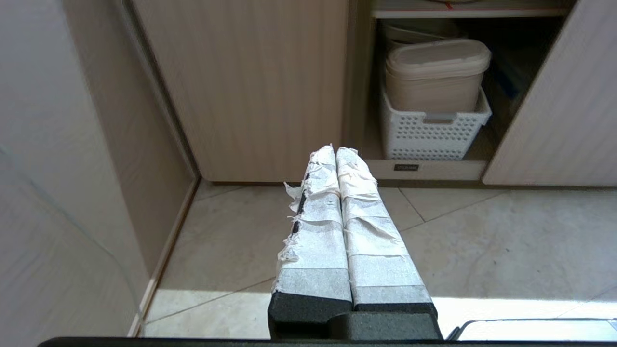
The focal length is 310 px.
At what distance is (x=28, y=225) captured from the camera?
1.435 ft

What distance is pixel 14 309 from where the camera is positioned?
16.60 inches

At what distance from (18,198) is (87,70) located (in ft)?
0.80

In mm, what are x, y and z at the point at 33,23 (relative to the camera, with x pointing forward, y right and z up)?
(438, -390, 215)

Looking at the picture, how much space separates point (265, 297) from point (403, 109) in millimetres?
591

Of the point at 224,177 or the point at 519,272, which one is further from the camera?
the point at 224,177

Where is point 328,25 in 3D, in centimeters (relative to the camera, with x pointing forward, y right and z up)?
(61.7, 3.6, 29.7)

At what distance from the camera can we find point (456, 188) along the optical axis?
98.2 centimetres

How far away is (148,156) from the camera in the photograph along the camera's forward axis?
747mm

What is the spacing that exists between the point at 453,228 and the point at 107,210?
2.788ft

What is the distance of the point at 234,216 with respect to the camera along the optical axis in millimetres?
932

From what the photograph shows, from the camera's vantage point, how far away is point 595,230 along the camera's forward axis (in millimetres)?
855

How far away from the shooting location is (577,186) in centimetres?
96.3

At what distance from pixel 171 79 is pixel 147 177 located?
23.6 cm

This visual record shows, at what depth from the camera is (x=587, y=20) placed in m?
0.59

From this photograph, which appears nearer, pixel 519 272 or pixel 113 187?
pixel 113 187

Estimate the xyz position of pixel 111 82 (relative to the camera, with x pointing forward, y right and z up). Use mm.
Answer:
(603, -387, 182)

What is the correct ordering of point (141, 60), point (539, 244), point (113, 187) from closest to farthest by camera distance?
point (113, 187)
point (141, 60)
point (539, 244)

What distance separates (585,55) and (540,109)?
13.3cm

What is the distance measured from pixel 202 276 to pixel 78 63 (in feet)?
1.77

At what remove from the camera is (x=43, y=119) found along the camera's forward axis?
0.46 meters

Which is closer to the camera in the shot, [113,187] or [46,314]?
[46,314]

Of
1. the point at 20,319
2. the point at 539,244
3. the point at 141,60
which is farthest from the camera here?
the point at 539,244
